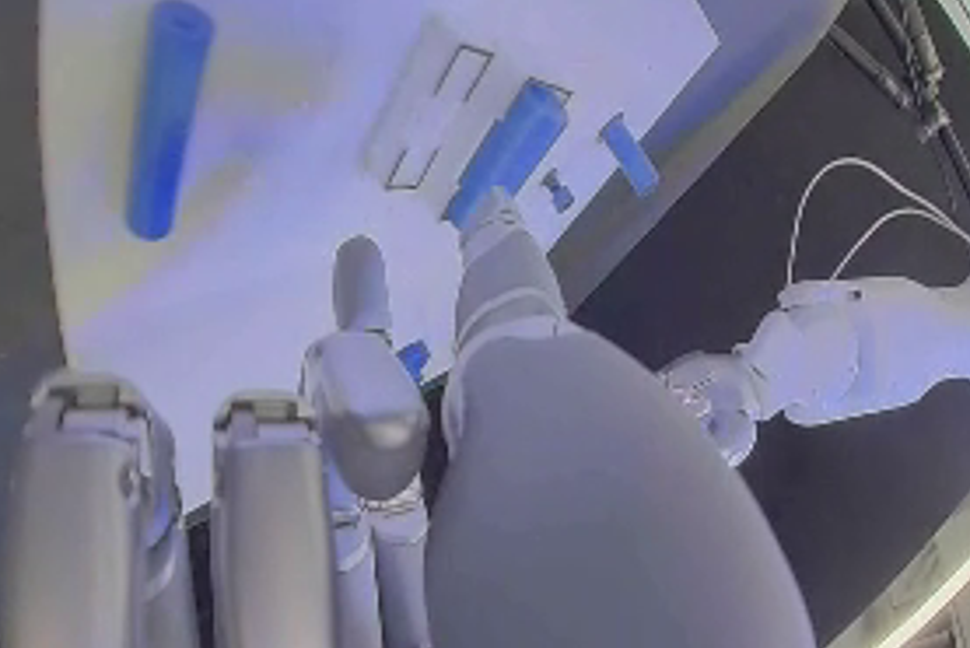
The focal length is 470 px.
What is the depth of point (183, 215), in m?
0.126
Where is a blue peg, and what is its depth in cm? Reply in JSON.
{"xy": [166, 113], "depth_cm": 8.5}
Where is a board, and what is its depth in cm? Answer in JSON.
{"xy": [428, 103], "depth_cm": 14.9}
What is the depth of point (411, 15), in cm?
12.6
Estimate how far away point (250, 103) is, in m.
0.114
